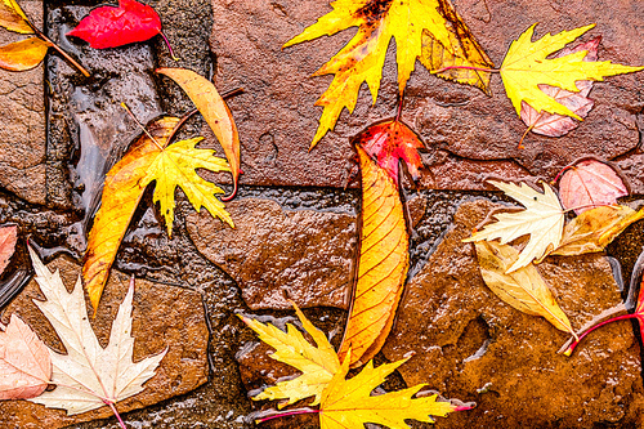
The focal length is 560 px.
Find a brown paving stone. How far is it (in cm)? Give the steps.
Position in the image: (281, 253)
Endpoints: (188, 231), (352, 268)
Span in the image = √((352 − 188)² + (268 − 231)²) = 168 px
True span ≈ 8.1 cm
Distance = focal length × true span / span in the image = 560 × 8.1 / 168 = 27.0 cm
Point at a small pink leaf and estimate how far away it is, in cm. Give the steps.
Position in the image: (563, 98)
Endpoints: (541, 134), (600, 36)
Span in the image = √((600 − 541)² + (134 − 36)²) = 114 px
True span ≈ 5.5 cm
Distance = focal length × true span / span in the image = 560 × 5.5 / 114 = 27.0 cm
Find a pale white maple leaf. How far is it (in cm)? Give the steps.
Position in the image: (85, 351)
Endpoints: (30, 249), (115, 402)
Span in the image = √((115 − 30)² + (402 − 249)²) = 175 px
True span ≈ 8.1 cm
Distance = focal length × true span / span in the image = 560 × 8.1 / 175 = 25.9 cm
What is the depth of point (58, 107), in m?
0.267
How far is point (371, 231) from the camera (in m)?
0.261
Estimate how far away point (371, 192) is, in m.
0.262
